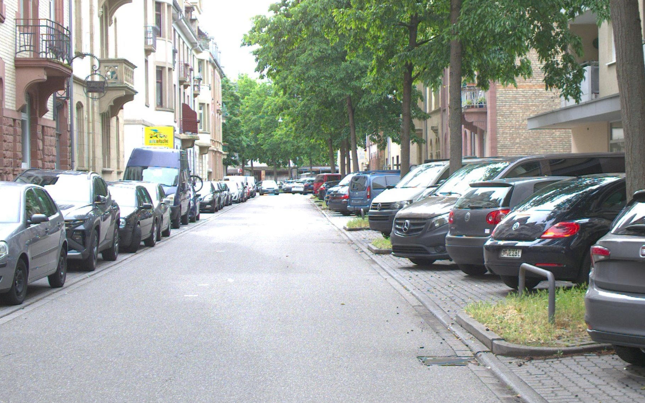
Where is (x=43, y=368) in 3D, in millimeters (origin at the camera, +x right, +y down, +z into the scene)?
(-2209, 1318, 9600)

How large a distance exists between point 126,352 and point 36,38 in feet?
68.7

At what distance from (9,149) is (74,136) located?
8177 millimetres

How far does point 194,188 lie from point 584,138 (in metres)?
13.2

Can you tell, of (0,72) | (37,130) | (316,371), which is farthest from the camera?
(37,130)

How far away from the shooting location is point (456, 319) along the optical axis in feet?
43.4

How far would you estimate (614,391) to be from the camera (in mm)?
8730

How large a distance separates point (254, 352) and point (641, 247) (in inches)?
148

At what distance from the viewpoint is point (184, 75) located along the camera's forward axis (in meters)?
71.9

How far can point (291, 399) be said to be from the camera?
27.9 ft

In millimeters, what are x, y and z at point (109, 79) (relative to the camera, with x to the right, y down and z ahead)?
(-7249, -4140, 41332)

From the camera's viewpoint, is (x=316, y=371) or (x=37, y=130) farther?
(x=37, y=130)

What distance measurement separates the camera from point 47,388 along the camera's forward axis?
873cm

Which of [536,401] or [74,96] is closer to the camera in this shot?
[536,401]

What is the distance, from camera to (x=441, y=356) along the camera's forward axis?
1068cm

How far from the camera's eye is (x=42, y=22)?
1220 inches

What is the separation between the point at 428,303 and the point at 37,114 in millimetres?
19483

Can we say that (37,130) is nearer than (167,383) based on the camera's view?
No

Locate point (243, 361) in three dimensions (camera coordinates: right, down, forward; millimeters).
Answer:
(-662, 1323, 10085)

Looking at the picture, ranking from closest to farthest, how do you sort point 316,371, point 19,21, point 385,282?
point 316,371 → point 385,282 → point 19,21

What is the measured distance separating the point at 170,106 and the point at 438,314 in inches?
1907

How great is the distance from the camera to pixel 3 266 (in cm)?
1389

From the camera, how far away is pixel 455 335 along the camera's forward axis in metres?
11.9
